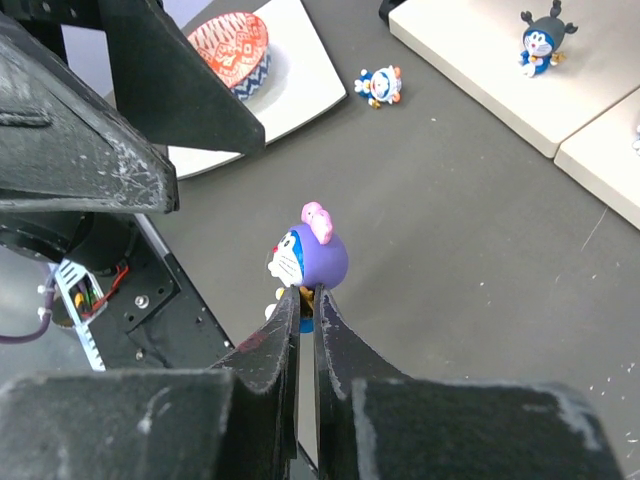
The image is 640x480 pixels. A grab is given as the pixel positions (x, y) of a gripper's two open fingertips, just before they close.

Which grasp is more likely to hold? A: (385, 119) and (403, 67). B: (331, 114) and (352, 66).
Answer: A

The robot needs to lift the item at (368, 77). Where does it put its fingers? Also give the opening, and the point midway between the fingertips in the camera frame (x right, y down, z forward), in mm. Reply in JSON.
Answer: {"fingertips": [[371, 63], [392, 119]], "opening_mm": 83, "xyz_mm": [64, -159, 404]}

